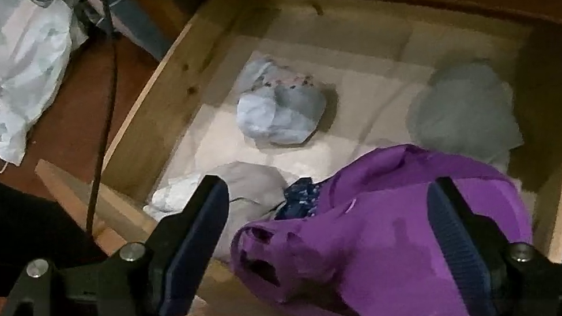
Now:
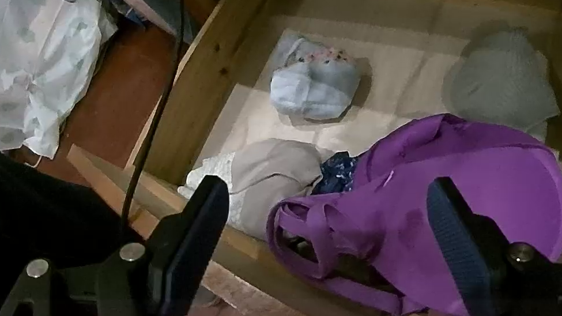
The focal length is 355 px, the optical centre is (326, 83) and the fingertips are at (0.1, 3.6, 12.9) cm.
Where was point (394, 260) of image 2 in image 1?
[356, 286]
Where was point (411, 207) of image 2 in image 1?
[374, 234]
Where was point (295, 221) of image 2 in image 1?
[259, 246]
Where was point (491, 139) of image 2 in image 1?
[453, 170]
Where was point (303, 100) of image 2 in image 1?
[269, 124]
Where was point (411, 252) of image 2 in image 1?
[374, 278]
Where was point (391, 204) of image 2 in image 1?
[353, 231]
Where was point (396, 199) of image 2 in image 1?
[359, 226]
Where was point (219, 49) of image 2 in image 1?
[187, 68]
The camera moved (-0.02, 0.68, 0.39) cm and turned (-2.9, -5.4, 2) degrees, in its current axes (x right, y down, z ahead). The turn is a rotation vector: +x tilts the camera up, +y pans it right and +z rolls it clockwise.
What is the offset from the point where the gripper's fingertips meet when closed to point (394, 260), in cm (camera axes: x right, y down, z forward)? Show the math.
Same point in image 1: (356, 286)
Lens distortion: too large to triangulate
Estimated depth ≈ 16.5 cm
Right of the camera ≈ 3.5 cm
Down from the camera ≈ 9.2 cm
From the fingertips = (right, down, depth) - fingertips = (3.5, 9.2, 16.5) - (0.1, 3.6, 12.9) = (3.4, 5.6, 3.6) cm
Between the fingers? no
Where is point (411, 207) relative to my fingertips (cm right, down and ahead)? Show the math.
Same point in image 1: (374, 234)
Lens distortion: too large to triangulate
Estimated depth ≈ 18.6 cm
Right of the camera ≈ 4.8 cm
Down from the camera ≈ 6.9 cm
From the fingertips = (right, down, depth) - fingertips = (4.8, 6.9, 18.6) - (0.1, 3.6, 12.9) = (4.7, 3.3, 5.7) cm
Between the fingers? no
